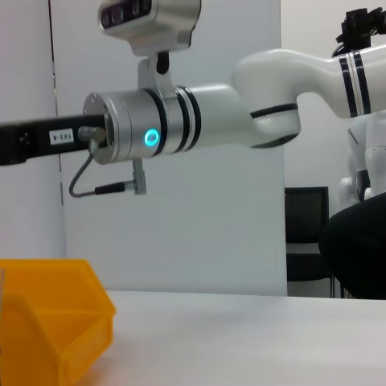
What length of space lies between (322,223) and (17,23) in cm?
205.4

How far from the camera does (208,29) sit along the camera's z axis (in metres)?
0.818

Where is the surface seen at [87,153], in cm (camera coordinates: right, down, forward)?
(-19.1, -7.1, 87.7)

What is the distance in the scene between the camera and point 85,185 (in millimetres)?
881

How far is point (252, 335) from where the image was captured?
642mm

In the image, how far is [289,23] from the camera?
8.273ft

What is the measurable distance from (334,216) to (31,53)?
2.752ft

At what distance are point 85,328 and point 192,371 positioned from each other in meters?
0.130

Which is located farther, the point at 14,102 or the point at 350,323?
the point at 14,102

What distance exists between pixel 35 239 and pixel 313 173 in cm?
196.9

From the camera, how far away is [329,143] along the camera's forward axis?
2525 mm

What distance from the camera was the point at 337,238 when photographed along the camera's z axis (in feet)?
4.033

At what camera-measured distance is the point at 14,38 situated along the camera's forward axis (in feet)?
2.504

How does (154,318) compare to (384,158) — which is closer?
(154,318)

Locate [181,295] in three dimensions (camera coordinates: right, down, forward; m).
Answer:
(-0.018, 0.173, 0.827)

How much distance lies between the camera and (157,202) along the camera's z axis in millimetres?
858

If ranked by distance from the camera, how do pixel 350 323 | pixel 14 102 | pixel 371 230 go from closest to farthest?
pixel 350 323 → pixel 14 102 → pixel 371 230

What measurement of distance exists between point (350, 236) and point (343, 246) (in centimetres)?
3.2

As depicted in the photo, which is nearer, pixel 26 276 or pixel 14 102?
pixel 26 276

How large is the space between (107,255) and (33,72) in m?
0.342

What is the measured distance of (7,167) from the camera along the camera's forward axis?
28.83 inches

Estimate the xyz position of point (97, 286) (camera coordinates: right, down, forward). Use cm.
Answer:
(-11.1, 10.9, 56.5)

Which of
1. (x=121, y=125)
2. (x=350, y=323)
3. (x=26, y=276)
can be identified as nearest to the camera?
(x=121, y=125)
